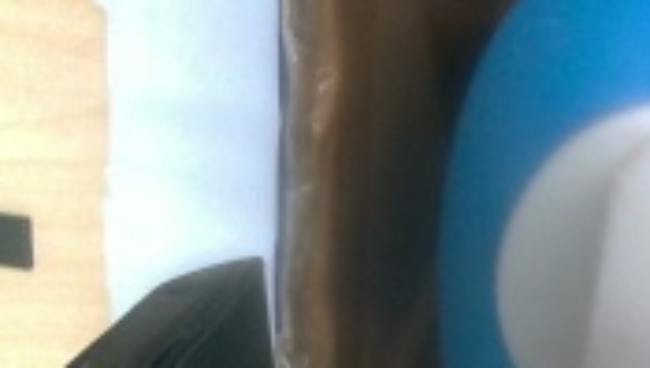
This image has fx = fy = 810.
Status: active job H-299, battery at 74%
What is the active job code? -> H-299
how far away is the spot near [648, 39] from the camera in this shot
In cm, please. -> 8.5cm
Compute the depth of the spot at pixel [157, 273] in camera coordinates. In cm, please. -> 32.0cm
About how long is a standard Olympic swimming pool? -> An Olympic swimming pool is 50 metres long.
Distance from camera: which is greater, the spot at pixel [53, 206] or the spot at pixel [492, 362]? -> the spot at pixel [53, 206]
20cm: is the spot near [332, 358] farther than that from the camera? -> no
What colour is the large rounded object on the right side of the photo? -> Blue and white
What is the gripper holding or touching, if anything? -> Can't tell for sure from this view
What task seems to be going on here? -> Unclear, perhaps handling an item close to the camera
